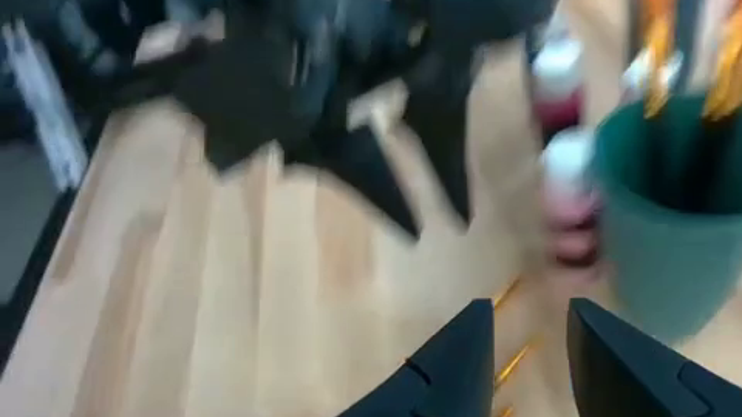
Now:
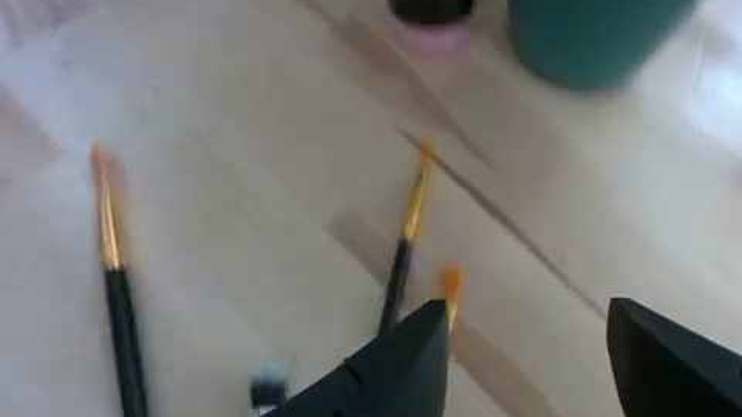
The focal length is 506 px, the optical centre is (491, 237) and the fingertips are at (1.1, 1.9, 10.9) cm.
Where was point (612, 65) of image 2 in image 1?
[684, 321]
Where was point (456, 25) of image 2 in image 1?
[581, 270]
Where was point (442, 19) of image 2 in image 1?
[571, 264]
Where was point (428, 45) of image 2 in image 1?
[561, 280]
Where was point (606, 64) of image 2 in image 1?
[679, 319]
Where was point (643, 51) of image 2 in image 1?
[702, 314]
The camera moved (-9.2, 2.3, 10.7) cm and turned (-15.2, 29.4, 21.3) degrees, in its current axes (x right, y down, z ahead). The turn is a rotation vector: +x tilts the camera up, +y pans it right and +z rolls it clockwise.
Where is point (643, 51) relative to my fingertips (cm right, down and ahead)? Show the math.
Match in image 1: (702, 314)
Lens distortion: small
With the camera's turn undone = (702, 314) rotated by (15.2, -29.4, -21.3) degrees = (424, 149)
Parallax in x = 424 - 643 = -219 px
Pixels from centre = 424 - 491 = -67 px
Depth = (focal length * move right - pixels from centre * move ahead) / parallax = (506 * (-9.2) - (-67) * 10.7) / (-219) = (-4655.2 - (-716.9)) / (-219) = -3938.3 / (-219) = 18.0 cm
Right of the camera = (x - centre x) * depth / focal length = (643 - 491) * 18.0 / 506 = 5.4 cm
Down from the camera = (y - centre y) * depth / focal length = (51 - 237) * 18.0 / 506 = -6.6 cm
From the fingertips = (right, down, depth) - fingertips = (5.4, -6.6, 18.0) - (1.1, 1.9, 10.9) = (4.3, -8.5, 7.1) cm
Between the fingers? no
